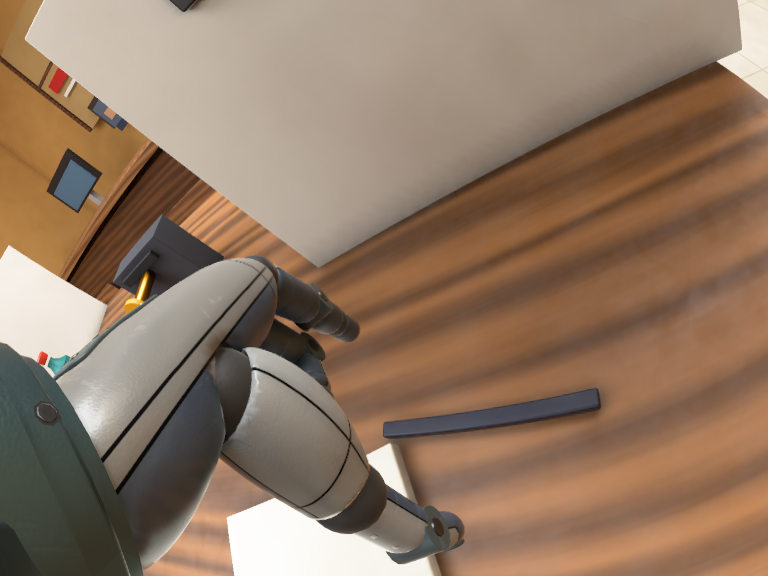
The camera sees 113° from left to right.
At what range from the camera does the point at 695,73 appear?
0.244m

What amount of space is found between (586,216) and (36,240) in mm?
4633

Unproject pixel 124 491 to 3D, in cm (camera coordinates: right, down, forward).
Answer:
(-3.9, 3.0, 4.4)

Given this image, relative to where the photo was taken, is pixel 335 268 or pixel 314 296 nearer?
pixel 314 296

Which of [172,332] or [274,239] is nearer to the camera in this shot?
[172,332]

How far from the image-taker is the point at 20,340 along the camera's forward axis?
30.82 inches

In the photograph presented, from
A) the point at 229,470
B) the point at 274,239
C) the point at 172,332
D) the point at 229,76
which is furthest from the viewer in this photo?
the point at 274,239

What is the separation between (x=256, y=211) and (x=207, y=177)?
5.9 centimetres

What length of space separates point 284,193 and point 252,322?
0.880 ft

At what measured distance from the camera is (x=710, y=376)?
0.162 m

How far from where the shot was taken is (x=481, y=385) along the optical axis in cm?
25.1

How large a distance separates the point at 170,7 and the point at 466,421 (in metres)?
0.346

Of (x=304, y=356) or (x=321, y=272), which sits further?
(x=321, y=272)

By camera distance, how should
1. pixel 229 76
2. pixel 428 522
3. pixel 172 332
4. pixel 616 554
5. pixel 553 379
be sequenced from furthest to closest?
pixel 229 76 → pixel 553 379 → pixel 616 554 → pixel 428 522 → pixel 172 332

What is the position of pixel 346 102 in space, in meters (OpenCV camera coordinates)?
(-0.029, -0.143, 0.277)

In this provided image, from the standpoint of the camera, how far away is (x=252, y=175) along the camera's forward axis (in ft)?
1.052

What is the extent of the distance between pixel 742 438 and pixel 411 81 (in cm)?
32.0

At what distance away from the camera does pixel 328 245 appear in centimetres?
39.9

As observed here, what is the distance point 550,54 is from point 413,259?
0.212 metres

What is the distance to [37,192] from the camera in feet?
9.958

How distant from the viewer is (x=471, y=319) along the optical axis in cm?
28.1

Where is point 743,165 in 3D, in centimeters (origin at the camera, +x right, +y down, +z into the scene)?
(26.4, -9.0, 19.0)

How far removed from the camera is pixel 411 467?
25.0 cm
